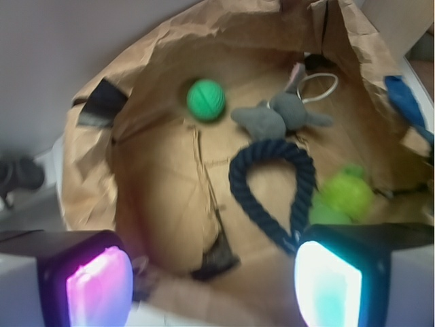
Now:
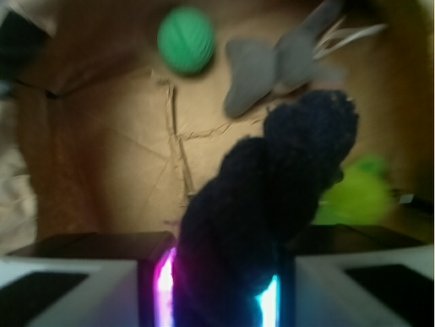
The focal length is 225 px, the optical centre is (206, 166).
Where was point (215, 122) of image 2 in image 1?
[230, 152]
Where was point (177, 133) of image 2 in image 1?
[203, 163]
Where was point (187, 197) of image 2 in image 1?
[213, 210]
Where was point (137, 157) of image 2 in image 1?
[173, 182]
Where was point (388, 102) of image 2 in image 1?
[360, 125]
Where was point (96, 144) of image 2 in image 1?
[143, 174]
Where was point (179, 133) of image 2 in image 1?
[204, 162]
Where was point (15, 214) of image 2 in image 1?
[105, 200]
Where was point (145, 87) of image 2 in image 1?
[178, 132]
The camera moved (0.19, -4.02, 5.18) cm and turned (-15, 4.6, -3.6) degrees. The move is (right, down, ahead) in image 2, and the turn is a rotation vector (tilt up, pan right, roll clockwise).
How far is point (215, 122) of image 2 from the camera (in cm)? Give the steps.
Match in image 1: (230, 152)
Lens distortion: small
With the camera's turn undone = (230, 152) rotated by (15, -4.6, 3.6) degrees = (215, 92)
Shift in y = 92 − 122 = -30 px
Pixels from centre = 92 − 166 = -74 px
Depth = (focal length × move down − pixels from centre × move ahead) ÷ shift = (225 × (-4.02) − (-74) × 5.18) ÷ (-30) = (-904.5 − (-383.32)) ÷ (-30) = -521.18 ÷ (-30) = 17.4 cm
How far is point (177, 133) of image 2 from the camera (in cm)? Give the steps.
Match in image 1: (203, 163)
Lens distortion: small
With the camera's turn undone = (203, 163) rotated by (15, -4.6, 3.6) degrees = (186, 102)
Shift in y = 102 − 133 = -31 px
Pixels from centre = 102 − 166 = -64 px
Depth = (focal length × move down − pixels from centre × move ahead) ÷ shift = (225 × (-4.02) − (-64) × 5.18) ÷ (-31) = (-904.5 − (-331.52)) ÷ (-31) = -572.98 ÷ (-31) = 18.5 cm
